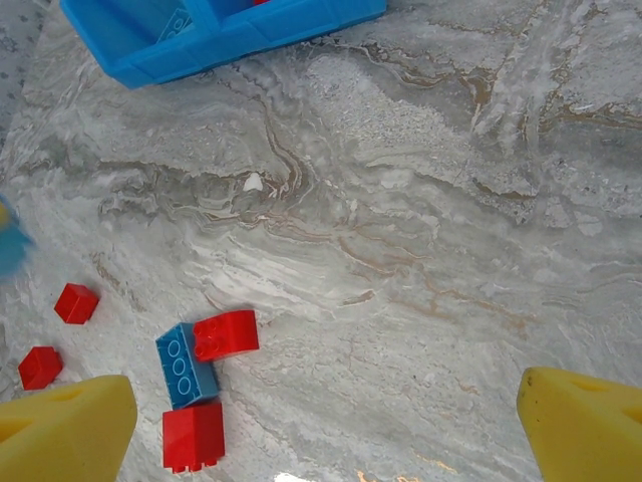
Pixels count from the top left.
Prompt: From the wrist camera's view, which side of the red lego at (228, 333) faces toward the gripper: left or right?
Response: right

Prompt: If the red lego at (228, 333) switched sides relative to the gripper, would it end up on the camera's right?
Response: yes

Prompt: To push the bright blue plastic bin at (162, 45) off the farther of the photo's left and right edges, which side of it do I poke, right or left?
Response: left

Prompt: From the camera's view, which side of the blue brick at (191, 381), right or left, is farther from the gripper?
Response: left

